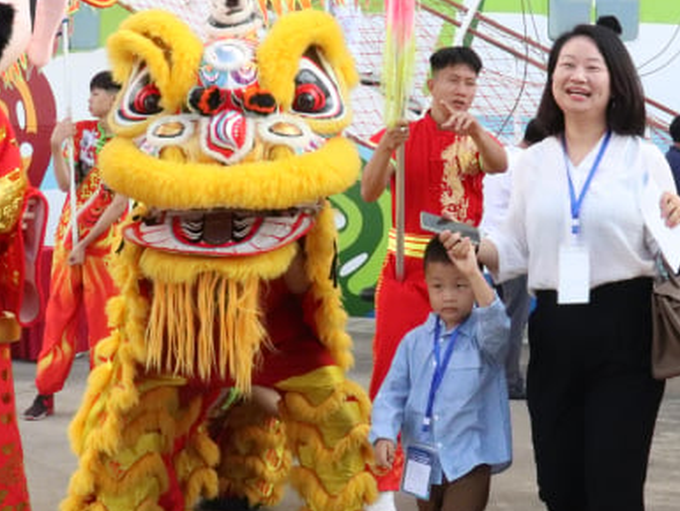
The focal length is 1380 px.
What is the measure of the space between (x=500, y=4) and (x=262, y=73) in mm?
7331

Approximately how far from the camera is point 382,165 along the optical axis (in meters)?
4.84

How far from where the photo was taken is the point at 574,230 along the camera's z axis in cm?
367

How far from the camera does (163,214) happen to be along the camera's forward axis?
4.54 meters

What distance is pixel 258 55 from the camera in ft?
14.8

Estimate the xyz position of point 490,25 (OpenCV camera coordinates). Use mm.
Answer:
(1233, -1885, 11201)

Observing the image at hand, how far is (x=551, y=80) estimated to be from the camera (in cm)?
378

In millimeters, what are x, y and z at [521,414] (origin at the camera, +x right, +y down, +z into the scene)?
(1072, 929, 8151)

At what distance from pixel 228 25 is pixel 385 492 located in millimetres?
1890

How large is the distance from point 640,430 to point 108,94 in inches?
153

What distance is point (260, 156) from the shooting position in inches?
174

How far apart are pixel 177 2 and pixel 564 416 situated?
7.72 m

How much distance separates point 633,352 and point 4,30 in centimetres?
205

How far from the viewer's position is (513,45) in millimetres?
11446

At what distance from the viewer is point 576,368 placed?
3.71 metres

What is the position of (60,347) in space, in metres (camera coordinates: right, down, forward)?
(-1.45, 0.47, 7.41)

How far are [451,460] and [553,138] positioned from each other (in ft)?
3.12

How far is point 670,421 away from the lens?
772 centimetres
